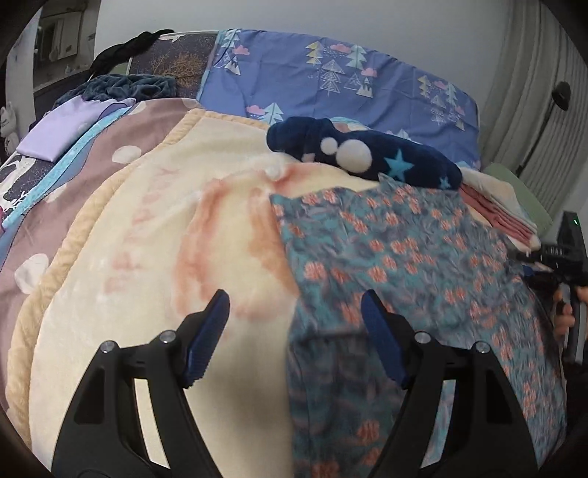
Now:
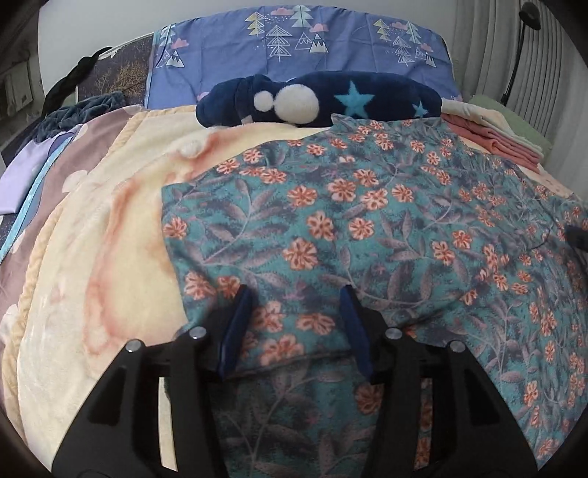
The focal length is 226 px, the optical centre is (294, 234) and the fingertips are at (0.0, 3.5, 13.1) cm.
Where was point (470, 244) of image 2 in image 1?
[464, 297]
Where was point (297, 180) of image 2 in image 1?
[373, 234]
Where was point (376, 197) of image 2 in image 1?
[417, 256]
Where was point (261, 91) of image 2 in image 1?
[329, 137]
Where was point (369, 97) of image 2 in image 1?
[410, 166]
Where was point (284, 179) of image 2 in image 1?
[366, 232]
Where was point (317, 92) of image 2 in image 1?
[372, 151]
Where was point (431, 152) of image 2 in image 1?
[445, 220]
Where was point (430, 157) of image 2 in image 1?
[443, 224]
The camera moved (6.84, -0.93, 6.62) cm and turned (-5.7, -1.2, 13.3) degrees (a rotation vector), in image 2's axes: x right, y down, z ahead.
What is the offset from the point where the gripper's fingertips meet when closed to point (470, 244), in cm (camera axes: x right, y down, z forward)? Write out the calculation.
Match in image 1: (464, 297)
Lens distortion: too large to triangulate
Estimated depth ≈ 12.8 cm
Right of the camera ≈ 12.9 cm
Down from the camera ≈ 0.7 cm
Offset = (right, down, depth) - fingertips = (12.9, 0.7, 12.8) - (0.0, 3.5, 13.1) = (12.9, -2.8, -0.3) cm
Between the fingers? no
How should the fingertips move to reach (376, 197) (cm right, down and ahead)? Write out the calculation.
Match in image 1: (417, 256)
Lens distortion: too large to triangulate
Estimated depth ≈ 15.8 cm
Right of the camera ≈ 6.1 cm
Down from the camera ≈ -2.7 cm
Offset = (right, down, depth) - fingertips = (6.1, -2.7, 15.8) - (0.0, 3.5, 13.1) = (6.1, -6.2, 2.7) cm
Between the fingers? no
